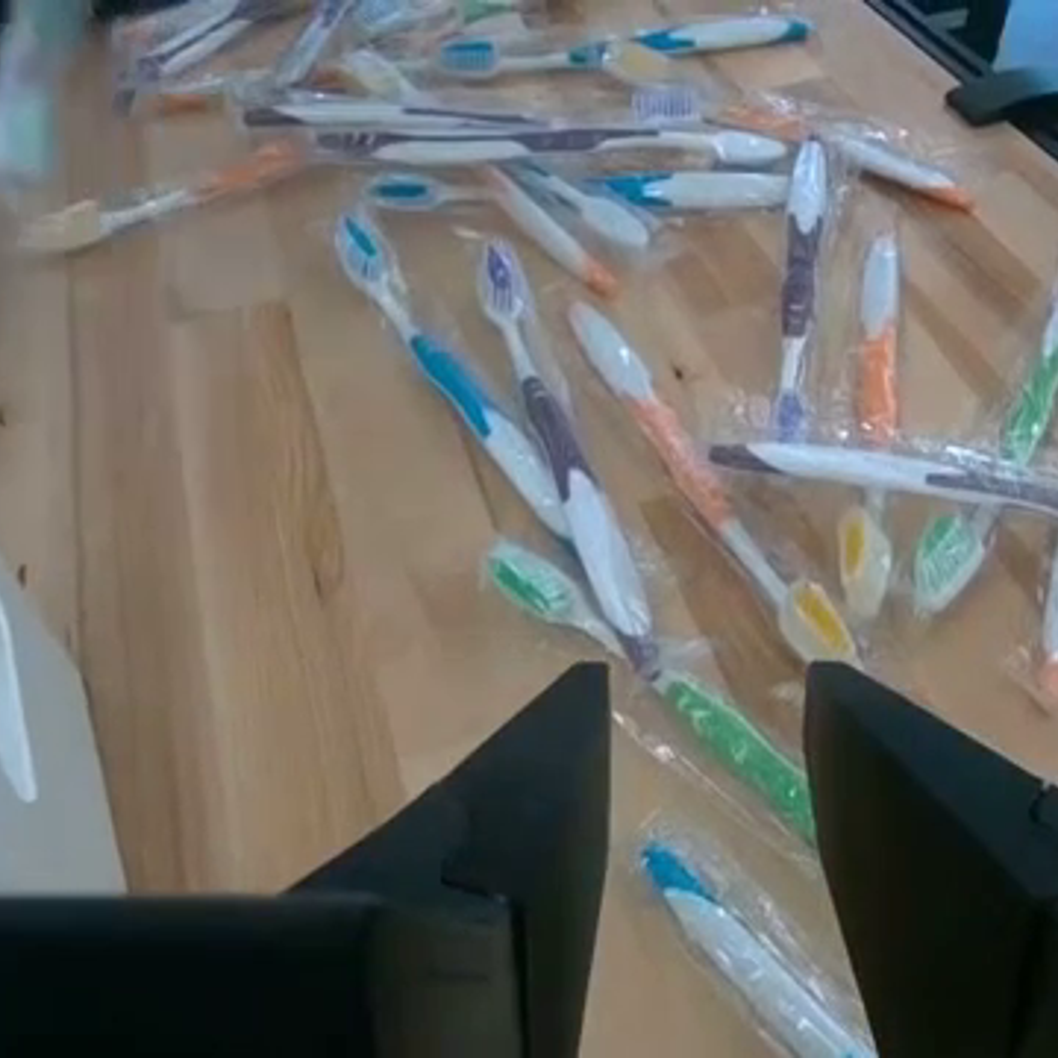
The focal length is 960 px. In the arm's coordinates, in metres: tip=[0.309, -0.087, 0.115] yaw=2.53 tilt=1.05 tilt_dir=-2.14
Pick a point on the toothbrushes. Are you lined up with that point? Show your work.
Toothbrushes: pixel (809, 442)
Spot straight below the gripper: (720, 1000)
Offset right in the picture ≈ 0.032 m
Offset up in the picture ≈ 0.144 m
Picture right, in the arm's axes = (cos(yaw), sin(yaw)) = (cos(2.53), sin(2.53)) = (-0.819, 0.574)
Picture up, in the arm's axes = (-sin(yaw), cos(yaw)) = (-0.574, -0.819)
Move = offset right × picture right + offset up × picture up = 0.032 × (-0.819, 0.574) + 0.144 × (-0.574, -0.819) = (-0.109, -0.100) m
Target = tip + move = (0.309, -0.087) + (-0.109, -0.100) = (0.200, -0.187) m
Distance to move = √((-0.109)² + (-0.100)²) = 0.148 m
Lined up (within 0.02 m)? 0.148 ≥ 0.02, so no
